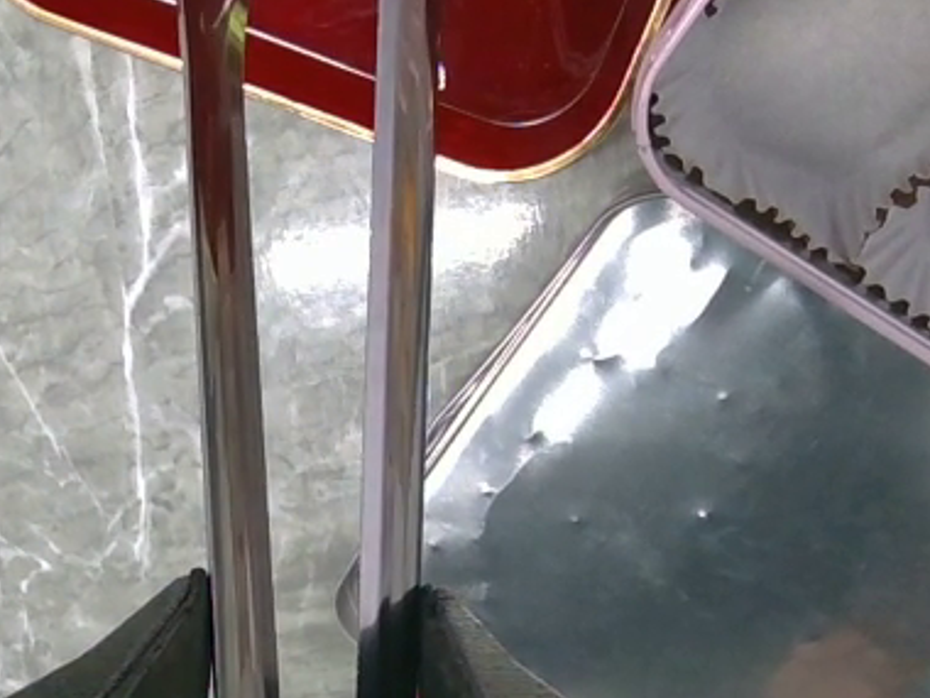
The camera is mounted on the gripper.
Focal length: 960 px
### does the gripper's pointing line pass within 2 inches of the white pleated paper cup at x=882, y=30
no

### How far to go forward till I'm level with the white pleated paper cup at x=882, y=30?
Roughly 4.5 inches ahead of the tips.

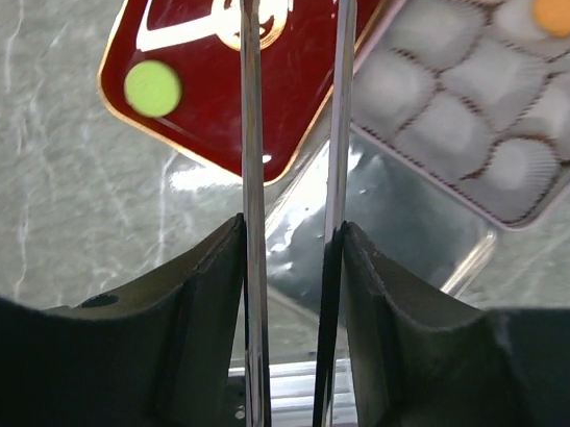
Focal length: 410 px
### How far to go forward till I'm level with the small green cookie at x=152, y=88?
Roughly 7.2 inches ahead of the tips.

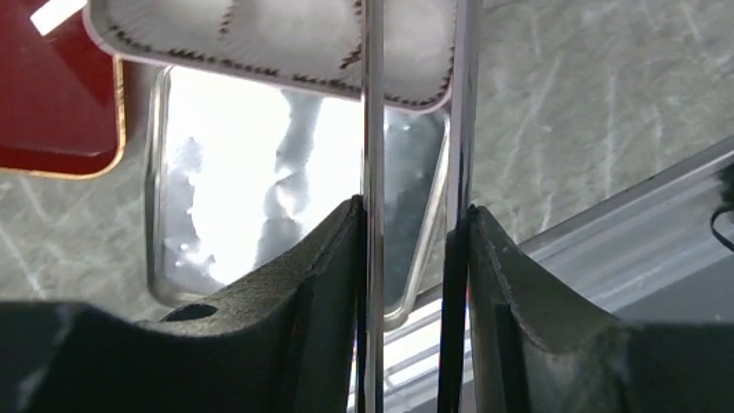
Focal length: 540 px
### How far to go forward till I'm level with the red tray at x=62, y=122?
Roughly 5.3 inches ahead of the tips.

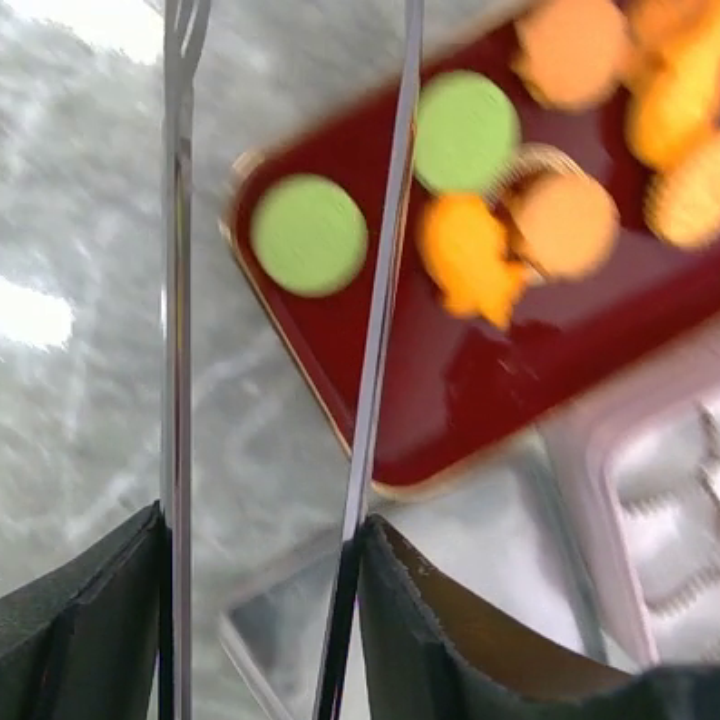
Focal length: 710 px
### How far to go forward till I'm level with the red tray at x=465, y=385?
Roughly 5.9 inches ahead of the tips.

